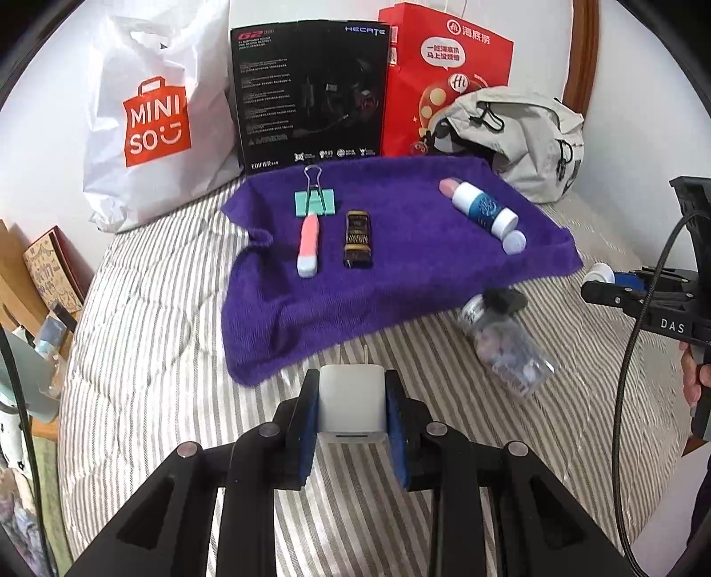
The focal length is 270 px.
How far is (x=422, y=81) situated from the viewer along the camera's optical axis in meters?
0.280

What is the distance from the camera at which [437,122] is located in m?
0.333

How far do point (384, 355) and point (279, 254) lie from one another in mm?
129

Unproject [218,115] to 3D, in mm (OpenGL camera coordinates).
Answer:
(-166, 241, -249)

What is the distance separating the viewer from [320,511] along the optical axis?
123 mm

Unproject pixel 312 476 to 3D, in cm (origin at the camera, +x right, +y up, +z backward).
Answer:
(-2.3, -9.9, -13.7)

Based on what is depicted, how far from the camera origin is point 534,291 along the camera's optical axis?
0.229 metres

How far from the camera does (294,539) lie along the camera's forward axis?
11.1 cm

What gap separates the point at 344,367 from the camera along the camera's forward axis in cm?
10.9

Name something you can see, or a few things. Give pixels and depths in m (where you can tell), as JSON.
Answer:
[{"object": "purple towel", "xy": [400, 275]}, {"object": "green binder clip", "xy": [314, 201], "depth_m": 0.271}, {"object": "striped bed", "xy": [147, 337], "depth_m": 0.188}, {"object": "white charger cube", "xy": [351, 402], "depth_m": 0.101}]

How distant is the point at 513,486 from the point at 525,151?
429mm

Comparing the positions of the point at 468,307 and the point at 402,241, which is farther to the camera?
the point at 402,241

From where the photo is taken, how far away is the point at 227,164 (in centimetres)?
31.6

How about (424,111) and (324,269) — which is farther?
(424,111)

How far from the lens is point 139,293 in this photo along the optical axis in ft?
0.719

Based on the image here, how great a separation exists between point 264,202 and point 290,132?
0.460ft

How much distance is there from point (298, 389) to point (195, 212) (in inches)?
11.04
